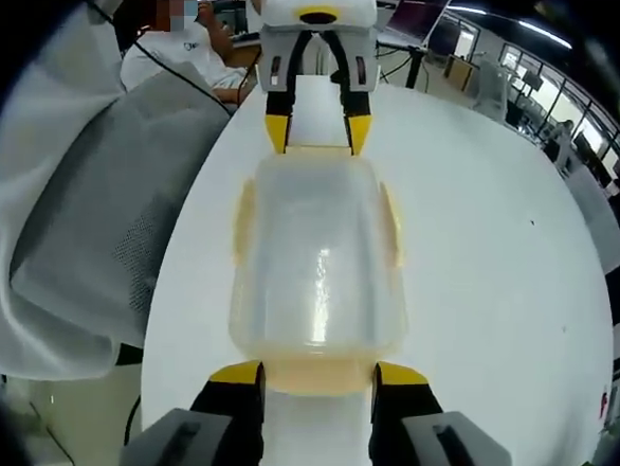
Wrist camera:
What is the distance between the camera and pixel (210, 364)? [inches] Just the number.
6.4
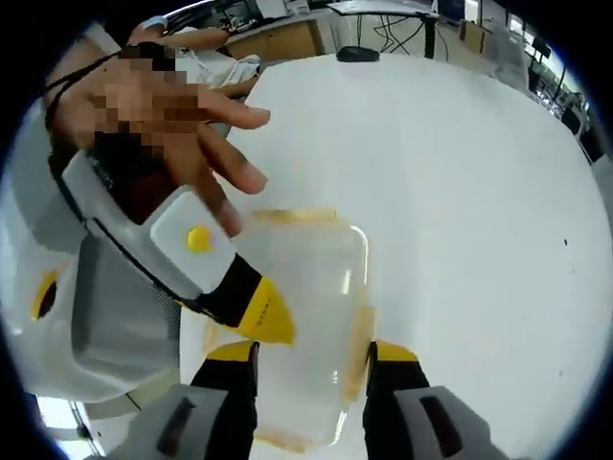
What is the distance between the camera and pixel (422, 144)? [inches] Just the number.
8.3
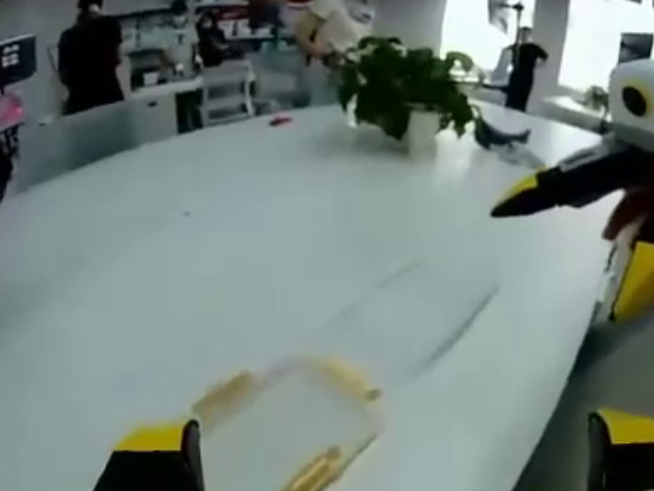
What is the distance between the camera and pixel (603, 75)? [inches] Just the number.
141.9
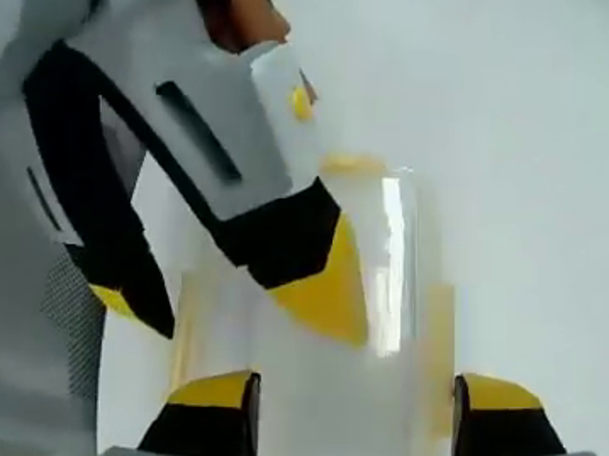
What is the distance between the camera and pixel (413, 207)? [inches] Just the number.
8.9
